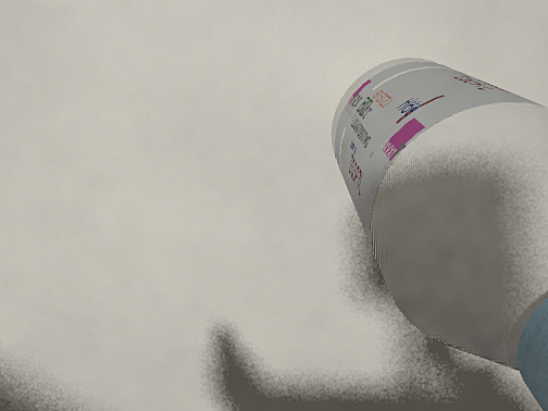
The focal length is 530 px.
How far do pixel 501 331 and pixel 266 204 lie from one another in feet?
0.51

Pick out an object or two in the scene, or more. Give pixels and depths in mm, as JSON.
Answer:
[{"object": "bottle", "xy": [499, 235], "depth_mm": 104}]

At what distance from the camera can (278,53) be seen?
0.739 ft

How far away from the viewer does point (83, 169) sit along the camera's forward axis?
0.795 feet

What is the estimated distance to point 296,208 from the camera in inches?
9.86

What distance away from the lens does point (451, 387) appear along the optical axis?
11.36 inches

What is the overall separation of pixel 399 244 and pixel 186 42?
5.58 inches

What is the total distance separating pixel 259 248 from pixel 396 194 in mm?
137

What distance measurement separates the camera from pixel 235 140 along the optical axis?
0.24 metres

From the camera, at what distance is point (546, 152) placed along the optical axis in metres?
0.11

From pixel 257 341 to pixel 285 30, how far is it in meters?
0.15

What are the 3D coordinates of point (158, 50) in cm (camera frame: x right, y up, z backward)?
(-4.9, 6.5, -22.4)

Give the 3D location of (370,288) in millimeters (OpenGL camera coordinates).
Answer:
(47, -41, -266)

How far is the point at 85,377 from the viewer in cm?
28.6

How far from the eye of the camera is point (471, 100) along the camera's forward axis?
0.458ft
